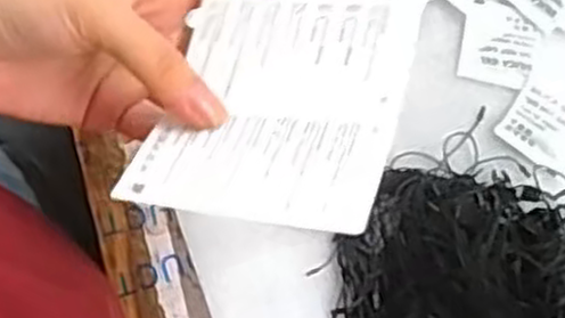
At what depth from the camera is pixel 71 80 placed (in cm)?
34.8

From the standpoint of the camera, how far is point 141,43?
1.033ft

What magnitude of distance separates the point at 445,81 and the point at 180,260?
0.161 meters

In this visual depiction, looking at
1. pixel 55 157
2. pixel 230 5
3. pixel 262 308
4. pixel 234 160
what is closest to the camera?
pixel 234 160

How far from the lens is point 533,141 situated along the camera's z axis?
438 mm

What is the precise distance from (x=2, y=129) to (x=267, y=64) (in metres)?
0.269

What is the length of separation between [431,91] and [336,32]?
0.129 meters

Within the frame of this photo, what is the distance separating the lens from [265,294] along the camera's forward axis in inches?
16.91

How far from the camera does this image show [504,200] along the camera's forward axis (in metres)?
0.428

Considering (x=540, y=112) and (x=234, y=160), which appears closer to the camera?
(x=234, y=160)

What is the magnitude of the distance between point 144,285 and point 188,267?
0.023 m

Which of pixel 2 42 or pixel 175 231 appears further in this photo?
pixel 175 231

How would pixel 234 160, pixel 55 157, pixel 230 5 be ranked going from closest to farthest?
pixel 234 160 < pixel 230 5 < pixel 55 157

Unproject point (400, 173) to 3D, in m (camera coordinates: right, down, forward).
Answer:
(0.058, 0.007, 0.437)

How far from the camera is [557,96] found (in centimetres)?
44.3

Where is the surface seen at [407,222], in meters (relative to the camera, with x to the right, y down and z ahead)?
(0.060, 0.031, 0.426)

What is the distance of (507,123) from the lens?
44.1cm

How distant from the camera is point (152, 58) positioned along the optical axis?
0.316 metres

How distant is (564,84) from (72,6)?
0.834 feet

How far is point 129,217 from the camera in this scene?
1.471 ft

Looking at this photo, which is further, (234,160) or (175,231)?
(175,231)

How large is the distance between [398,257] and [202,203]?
0.154 metres

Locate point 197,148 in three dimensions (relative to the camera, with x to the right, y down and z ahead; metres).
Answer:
(-0.030, -0.004, 0.320)
